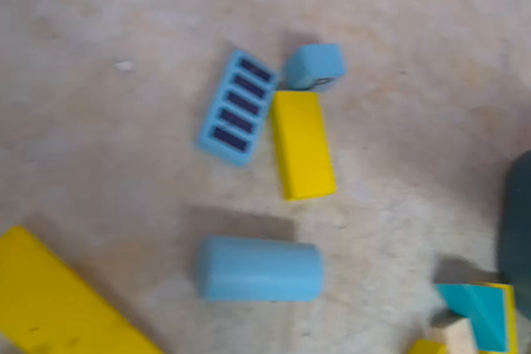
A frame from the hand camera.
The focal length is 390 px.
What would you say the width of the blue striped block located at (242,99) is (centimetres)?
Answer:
Probably around 3.0 cm.
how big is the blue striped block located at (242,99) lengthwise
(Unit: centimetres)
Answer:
Estimated 6.0 cm.
